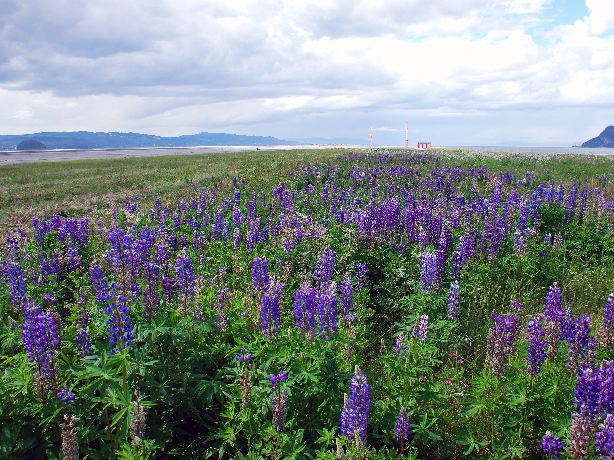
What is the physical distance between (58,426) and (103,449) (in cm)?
39

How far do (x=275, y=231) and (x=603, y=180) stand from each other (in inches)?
535

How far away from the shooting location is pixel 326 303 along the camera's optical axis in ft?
8.71

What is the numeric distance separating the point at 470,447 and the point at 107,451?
94.6 inches

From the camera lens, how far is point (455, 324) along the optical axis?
9.64ft

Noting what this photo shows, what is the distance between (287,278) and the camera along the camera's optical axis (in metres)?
4.30

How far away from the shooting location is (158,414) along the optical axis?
8.34 ft

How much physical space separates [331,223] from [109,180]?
14860 mm

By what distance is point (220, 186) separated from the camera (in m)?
14.1

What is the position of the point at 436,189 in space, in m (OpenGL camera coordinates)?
(4.19, 1.31, -10.48)

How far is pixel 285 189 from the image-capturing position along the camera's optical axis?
11.6 metres

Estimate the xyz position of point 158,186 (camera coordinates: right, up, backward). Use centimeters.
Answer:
(-656, 195, -1483)

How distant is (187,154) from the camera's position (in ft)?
168

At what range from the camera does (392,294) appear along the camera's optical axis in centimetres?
480

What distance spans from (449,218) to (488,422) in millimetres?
4431

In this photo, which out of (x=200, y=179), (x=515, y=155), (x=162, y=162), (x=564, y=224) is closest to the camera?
(x=564, y=224)

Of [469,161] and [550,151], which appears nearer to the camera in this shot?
[469,161]

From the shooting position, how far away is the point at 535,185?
11.7 metres

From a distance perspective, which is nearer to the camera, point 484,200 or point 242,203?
point 484,200

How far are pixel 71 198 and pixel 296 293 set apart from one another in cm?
1336

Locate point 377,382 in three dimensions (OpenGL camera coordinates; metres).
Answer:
(0.60, -1.29, -2.75)

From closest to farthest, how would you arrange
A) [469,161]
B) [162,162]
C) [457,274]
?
[457,274], [469,161], [162,162]

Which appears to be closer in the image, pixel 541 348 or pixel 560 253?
pixel 541 348
